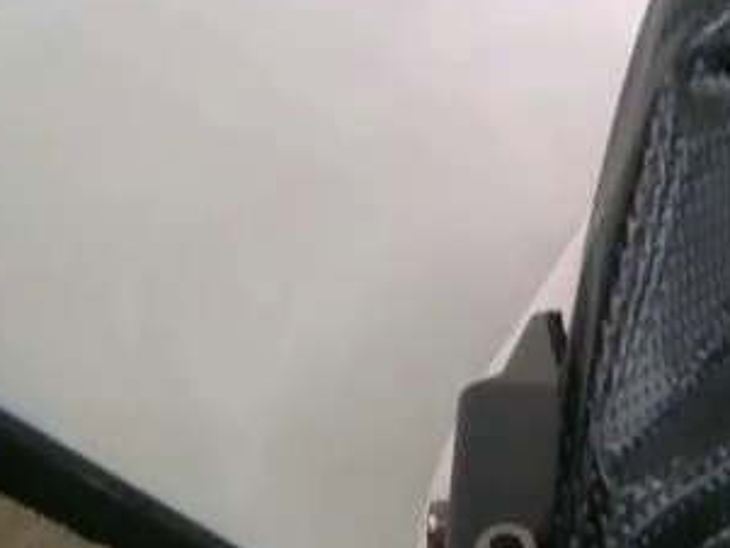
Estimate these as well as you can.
3D distance between the spot at pixel (x=343, y=505) and the spot at pixel (x=500, y=326): 15.1 cm
distance between the spot at pixel (x=185, y=212) and the spot at pixel (x=454, y=316): 15.5 cm
farther one between the spot at pixel (x=238, y=35) and the spot at pixel (x=343, y=505): The spot at pixel (x=343, y=505)
Distance (the spot at pixel (x=590, y=37), the spot at pixel (x=238, y=35)): 17.5 cm
depth of the spot at pixel (x=500, y=326): 45.6 cm
lens-to-spot at pixel (x=590, y=37) distance: 38.6 cm
the spot at pixel (x=454, y=316) distance from lens: 46.0 cm
the spot at pixel (x=442, y=100) range from camera: 41.1 cm
